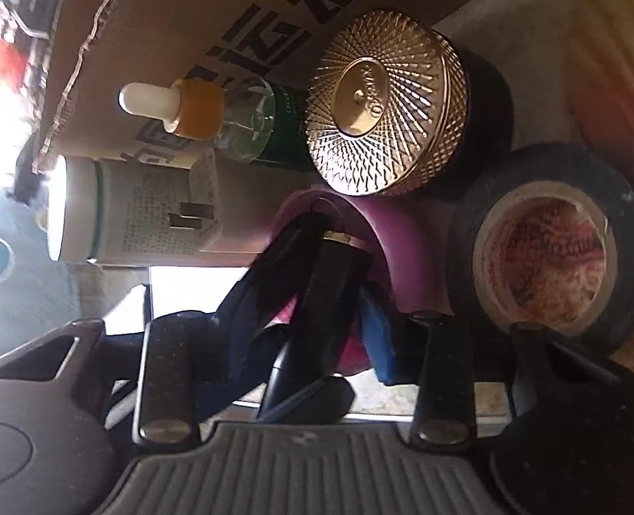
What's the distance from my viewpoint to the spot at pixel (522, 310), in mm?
140 mm.

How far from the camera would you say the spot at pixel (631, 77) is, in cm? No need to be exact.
11 cm.

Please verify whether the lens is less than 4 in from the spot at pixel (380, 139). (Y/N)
N.

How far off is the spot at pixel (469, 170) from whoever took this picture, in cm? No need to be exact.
14 cm.

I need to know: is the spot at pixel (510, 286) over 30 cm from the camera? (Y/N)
N.

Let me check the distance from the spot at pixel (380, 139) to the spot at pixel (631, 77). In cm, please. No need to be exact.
8 cm.

